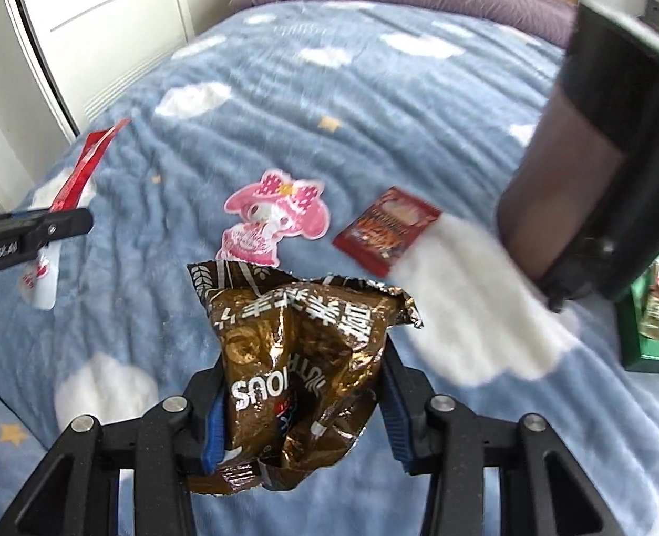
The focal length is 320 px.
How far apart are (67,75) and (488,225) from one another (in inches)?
43.97

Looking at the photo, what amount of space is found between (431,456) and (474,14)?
1.180 meters

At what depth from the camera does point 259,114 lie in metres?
0.384

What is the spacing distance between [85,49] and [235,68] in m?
0.671

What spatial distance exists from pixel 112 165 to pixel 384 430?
0.464m

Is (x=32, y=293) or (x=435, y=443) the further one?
(x=32, y=293)

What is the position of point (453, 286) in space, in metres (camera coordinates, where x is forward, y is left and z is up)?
(0.247, -0.099, -0.015)

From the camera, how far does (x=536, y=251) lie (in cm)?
24.0

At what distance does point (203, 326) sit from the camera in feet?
0.796

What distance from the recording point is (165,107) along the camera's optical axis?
43.7cm

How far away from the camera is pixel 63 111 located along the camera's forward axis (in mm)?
638

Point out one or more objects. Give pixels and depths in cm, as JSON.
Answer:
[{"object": "crumpled brown foil snack bag", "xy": [300, 369], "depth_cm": 9.5}]

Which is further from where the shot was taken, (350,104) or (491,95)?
(491,95)

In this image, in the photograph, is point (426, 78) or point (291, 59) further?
point (291, 59)

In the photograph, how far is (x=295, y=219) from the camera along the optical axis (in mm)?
286

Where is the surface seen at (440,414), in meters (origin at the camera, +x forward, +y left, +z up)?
(0.074, -0.029, -0.037)

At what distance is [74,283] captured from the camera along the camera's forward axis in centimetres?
27.2

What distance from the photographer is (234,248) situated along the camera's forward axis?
27.6 centimetres
